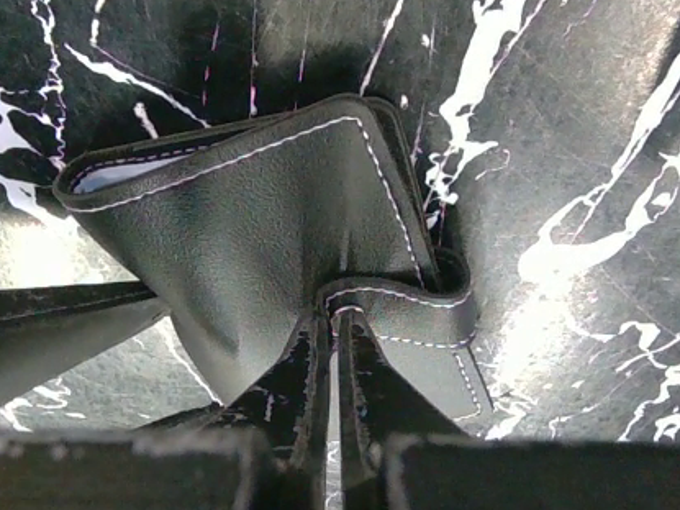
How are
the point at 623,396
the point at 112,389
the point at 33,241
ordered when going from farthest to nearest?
the point at 112,389
the point at 623,396
the point at 33,241

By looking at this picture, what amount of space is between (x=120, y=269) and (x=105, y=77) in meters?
0.059

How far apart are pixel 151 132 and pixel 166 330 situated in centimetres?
7.2

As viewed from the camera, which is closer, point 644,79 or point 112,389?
point 644,79

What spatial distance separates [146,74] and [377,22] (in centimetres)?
4.8

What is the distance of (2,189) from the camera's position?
15.5 centimetres

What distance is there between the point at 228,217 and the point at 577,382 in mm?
117

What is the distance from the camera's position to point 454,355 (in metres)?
0.156

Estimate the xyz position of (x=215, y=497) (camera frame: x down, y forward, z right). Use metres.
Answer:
(0.013, 0.033, -0.006)

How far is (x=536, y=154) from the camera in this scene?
5.23 inches

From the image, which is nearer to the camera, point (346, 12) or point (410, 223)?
point (346, 12)

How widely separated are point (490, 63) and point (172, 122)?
0.066 metres

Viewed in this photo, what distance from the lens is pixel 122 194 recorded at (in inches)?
5.28

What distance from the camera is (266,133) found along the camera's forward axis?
4.88 inches

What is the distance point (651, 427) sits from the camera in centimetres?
20.2

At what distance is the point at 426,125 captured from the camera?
0.427ft

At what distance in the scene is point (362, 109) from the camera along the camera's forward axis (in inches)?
4.81

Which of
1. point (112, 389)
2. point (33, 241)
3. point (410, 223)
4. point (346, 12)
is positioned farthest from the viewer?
point (112, 389)

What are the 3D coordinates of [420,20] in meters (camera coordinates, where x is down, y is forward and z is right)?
(-0.042, 0.114, 0.014)

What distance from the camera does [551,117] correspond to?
0.126 m

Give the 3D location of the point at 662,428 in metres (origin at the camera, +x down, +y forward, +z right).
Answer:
(0.055, 0.202, 0.102)

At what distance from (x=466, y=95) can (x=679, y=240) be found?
0.063 m

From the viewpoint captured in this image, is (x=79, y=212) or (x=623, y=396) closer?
(x=79, y=212)
